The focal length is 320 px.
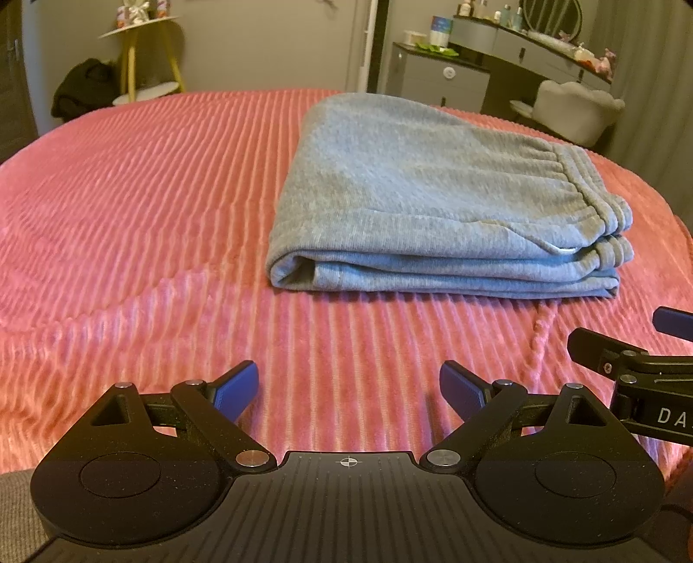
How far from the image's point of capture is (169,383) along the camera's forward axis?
0.534 ft

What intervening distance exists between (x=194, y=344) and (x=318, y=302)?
0.08 m

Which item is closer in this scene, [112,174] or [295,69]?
[112,174]

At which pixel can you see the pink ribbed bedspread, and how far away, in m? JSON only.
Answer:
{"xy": [130, 208], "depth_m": 0.259}

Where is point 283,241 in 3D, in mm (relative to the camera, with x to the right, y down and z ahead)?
(-40, -29, 198)

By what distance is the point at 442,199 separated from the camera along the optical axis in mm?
231

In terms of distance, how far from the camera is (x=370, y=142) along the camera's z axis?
0.946 feet

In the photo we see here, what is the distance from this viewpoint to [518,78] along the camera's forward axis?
3.834 feet

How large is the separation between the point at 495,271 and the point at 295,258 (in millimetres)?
133

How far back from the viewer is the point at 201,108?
428 millimetres

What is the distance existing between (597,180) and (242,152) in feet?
1.30

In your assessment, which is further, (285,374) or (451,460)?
(285,374)

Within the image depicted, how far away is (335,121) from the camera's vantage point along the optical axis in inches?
11.28

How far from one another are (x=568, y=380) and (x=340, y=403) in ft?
0.55

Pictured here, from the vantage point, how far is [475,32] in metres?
1.05

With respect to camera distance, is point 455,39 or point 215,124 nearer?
point 215,124

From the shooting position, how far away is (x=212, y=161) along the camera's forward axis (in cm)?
32.2

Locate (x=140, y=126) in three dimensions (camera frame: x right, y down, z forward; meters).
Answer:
(-0.330, -0.256, 0.392)
